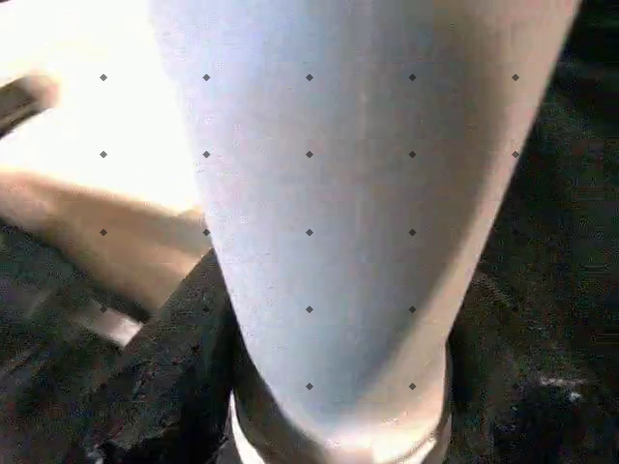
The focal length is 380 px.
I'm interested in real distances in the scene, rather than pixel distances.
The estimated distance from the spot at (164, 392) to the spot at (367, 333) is 3 centimetres.
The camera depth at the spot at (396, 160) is 5 centimetres.
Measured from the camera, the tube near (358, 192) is 5 centimetres away.
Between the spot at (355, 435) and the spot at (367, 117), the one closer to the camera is the spot at (367, 117).
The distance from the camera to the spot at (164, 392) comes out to 6 centimetres.
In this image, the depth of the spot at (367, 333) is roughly 6 centimetres.
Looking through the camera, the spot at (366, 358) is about 7 centimetres away.
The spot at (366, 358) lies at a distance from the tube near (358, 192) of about 3 centimetres.
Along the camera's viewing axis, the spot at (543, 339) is 7 centimetres out.
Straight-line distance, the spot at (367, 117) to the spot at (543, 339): 5 centimetres.
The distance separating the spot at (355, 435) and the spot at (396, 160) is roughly 6 centimetres.
